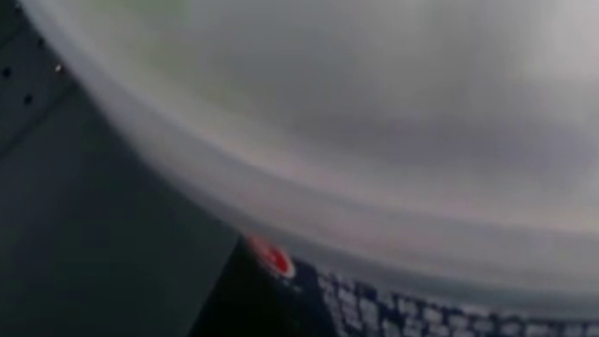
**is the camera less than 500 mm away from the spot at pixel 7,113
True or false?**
True.

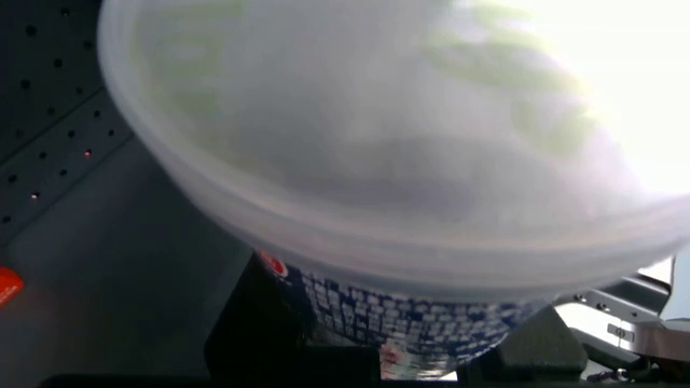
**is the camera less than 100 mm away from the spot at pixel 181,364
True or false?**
False.

